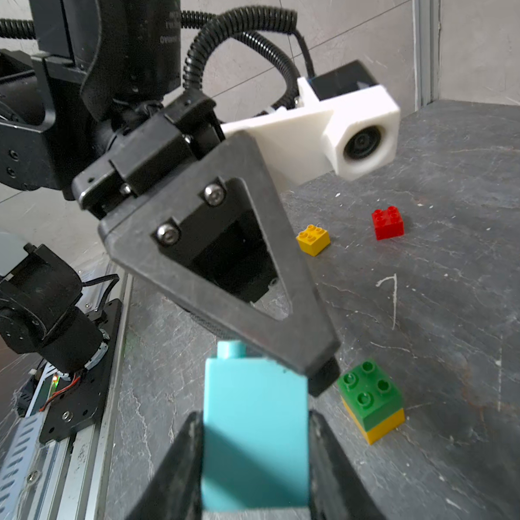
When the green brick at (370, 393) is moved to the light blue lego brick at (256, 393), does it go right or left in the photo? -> left
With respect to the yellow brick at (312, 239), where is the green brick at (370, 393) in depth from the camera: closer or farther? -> closer
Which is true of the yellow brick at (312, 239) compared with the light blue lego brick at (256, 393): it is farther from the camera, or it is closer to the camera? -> farther
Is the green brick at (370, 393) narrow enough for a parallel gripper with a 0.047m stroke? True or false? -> True.
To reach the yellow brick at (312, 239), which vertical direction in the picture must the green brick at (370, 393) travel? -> up
